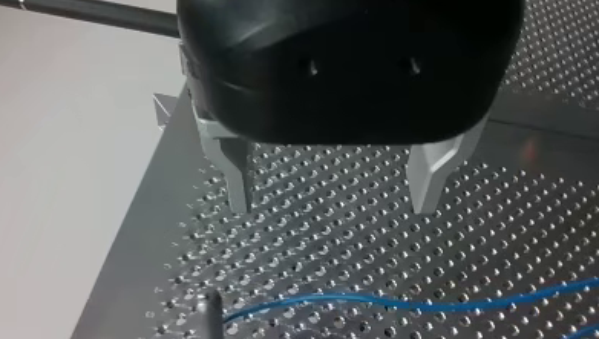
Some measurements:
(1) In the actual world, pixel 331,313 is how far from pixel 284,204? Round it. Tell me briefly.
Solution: The distance from pixel 331,313 to pixel 284,204 is 0.11 m.
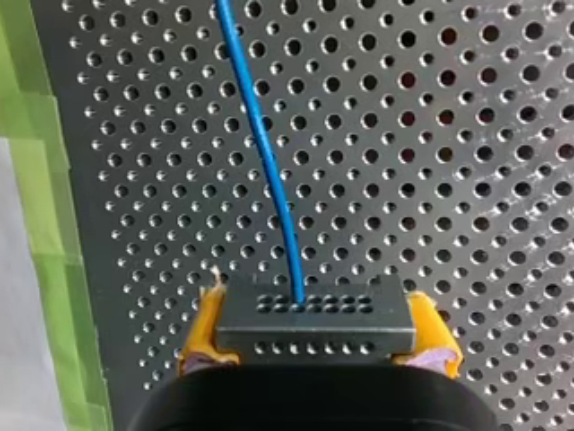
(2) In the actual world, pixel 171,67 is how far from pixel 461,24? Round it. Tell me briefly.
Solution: The distance from pixel 171,67 to pixel 461,24 is 0.16 m.
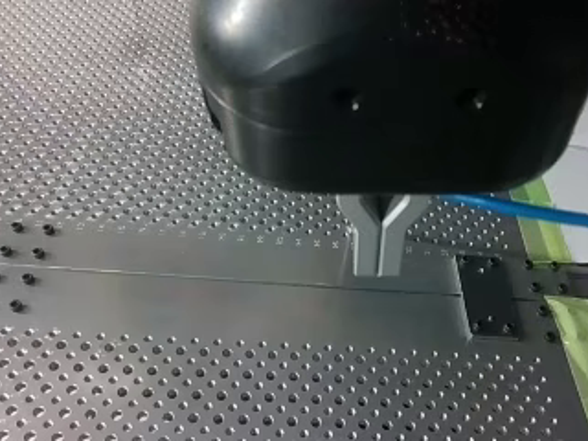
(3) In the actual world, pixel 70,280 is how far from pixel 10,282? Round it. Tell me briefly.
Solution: The distance from pixel 70,280 to pixel 10,282 is 0.05 m.
